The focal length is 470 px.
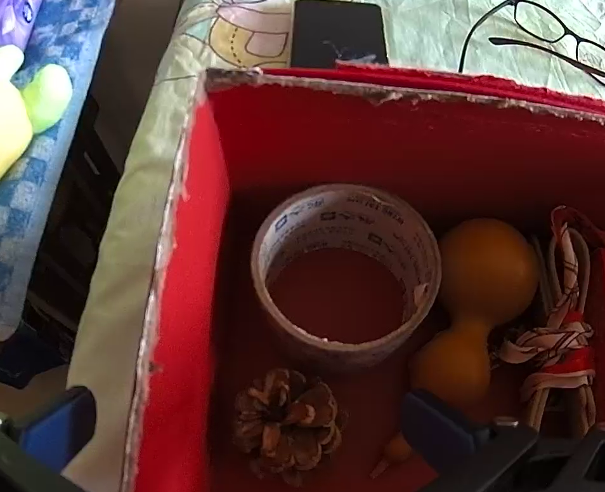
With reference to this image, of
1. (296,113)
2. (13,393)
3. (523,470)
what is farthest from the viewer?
(13,393)

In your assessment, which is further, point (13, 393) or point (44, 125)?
point (13, 393)

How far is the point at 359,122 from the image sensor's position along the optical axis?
0.608ft

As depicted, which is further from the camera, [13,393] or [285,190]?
[13,393]

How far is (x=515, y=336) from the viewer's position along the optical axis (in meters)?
0.231

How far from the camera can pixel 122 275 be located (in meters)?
0.275

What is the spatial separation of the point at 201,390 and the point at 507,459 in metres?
0.138

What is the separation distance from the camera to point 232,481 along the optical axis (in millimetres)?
210

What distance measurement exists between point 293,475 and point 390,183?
14.6 cm

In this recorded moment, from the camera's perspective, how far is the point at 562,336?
0.677 ft

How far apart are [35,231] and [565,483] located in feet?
1.156

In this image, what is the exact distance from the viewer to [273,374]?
208mm

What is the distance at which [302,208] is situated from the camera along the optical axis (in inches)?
9.04

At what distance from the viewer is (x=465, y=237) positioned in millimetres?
229

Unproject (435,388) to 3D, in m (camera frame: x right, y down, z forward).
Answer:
(0.065, 0.067, 0.213)

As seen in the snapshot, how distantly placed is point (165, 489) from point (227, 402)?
0.089 meters

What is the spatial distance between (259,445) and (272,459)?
0.48 inches

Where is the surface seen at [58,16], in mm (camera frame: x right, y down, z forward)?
(-252, -252, 416)

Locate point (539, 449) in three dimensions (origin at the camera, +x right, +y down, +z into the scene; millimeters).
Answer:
(51, 41, 84)

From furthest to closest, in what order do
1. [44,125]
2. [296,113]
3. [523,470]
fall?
[44,125] → [296,113] → [523,470]

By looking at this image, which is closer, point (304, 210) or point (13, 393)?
point (304, 210)

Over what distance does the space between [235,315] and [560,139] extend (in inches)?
7.10

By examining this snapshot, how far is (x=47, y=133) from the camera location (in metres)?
0.341
